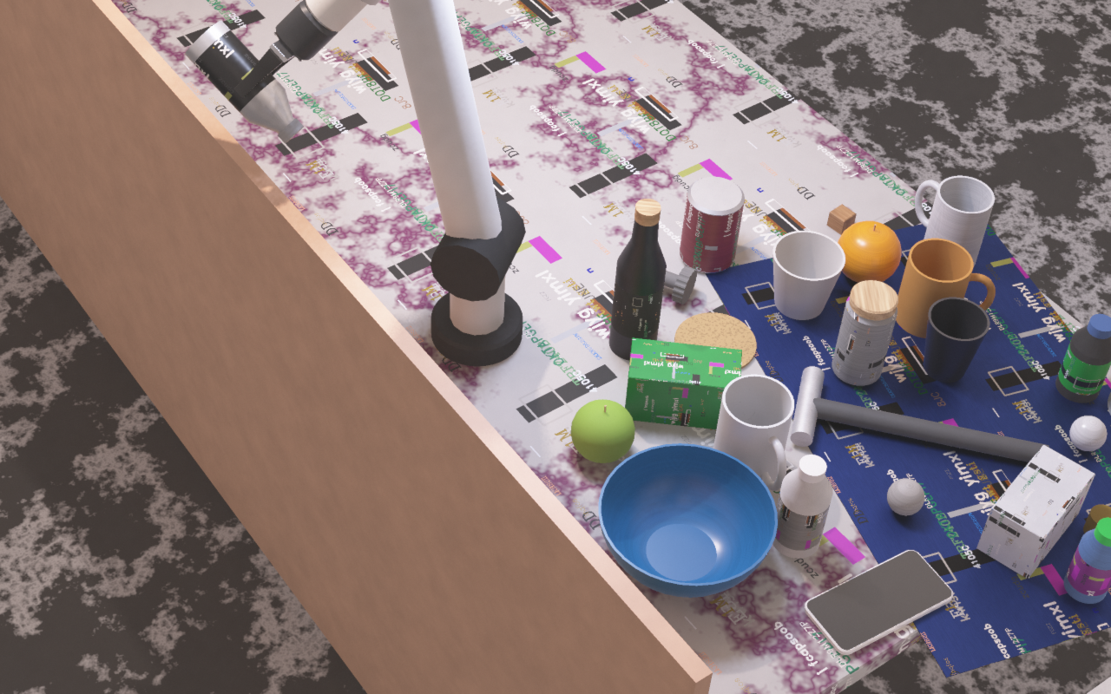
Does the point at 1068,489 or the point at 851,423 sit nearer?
the point at 1068,489

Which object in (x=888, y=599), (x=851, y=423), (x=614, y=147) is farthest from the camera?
(x=614, y=147)

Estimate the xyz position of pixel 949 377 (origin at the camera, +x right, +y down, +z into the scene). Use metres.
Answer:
(0.490, 0.038, 2.161)

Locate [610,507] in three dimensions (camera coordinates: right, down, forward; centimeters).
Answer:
(6.2, 18.1, 195.3)

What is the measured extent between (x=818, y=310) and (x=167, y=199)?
0.886 meters

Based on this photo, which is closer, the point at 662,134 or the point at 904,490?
the point at 904,490

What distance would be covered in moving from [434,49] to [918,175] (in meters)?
1.761

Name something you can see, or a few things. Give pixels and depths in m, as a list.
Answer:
- bolt (681, 284): 2.214 m
- bottle (232, 69): 1.985 m

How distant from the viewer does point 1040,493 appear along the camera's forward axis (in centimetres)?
195.6

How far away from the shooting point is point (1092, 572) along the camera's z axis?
1.909 metres

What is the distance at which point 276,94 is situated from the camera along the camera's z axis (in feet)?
6.557

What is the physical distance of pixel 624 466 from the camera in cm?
196.0

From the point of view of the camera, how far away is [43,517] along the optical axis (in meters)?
2.731

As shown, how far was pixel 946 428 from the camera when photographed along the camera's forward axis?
2.083m

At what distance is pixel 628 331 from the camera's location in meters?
2.137

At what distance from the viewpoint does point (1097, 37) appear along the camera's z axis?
3.747 m

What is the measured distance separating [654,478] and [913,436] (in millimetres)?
335

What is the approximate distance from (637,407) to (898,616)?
39.8 cm
